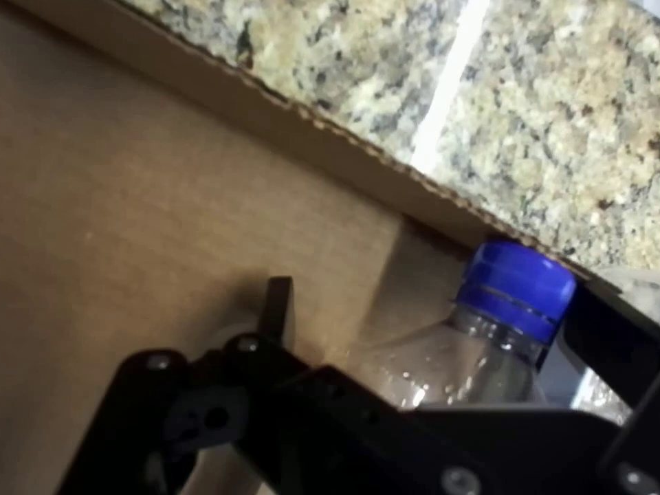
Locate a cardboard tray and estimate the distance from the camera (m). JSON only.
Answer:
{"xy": [308, 148], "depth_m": 0.148}

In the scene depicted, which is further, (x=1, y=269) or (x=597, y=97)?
(x=597, y=97)

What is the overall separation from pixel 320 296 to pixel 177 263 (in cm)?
4.7

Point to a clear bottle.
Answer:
[446, 370]

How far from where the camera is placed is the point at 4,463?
0.497 feet

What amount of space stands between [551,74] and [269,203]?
0.117 meters

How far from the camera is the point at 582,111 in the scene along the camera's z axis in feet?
0.632

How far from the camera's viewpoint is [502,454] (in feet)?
0.280

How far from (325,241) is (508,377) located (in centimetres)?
7.1

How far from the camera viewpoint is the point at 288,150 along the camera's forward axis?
0.529ft

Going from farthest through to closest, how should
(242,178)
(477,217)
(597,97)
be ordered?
(597,97), (242,178), (477,217)

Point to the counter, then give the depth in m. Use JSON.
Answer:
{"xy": [584, 137], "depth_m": 0.194}

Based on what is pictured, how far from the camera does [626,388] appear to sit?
5.07 inches

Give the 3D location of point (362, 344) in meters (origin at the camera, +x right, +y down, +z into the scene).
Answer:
(0.011, 0.034, 0.176)

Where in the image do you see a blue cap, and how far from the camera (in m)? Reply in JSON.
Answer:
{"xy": [515, 286], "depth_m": 0.141}

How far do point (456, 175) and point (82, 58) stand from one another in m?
0.125

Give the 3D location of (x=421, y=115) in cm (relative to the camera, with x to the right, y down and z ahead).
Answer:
(3.2, -4.6, 17.6)

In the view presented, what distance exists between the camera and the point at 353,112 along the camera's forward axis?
0.170m

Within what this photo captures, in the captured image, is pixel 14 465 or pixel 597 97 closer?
pixel 14 465

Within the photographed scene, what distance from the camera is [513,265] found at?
142 millimetres

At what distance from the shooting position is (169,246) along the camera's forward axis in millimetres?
157
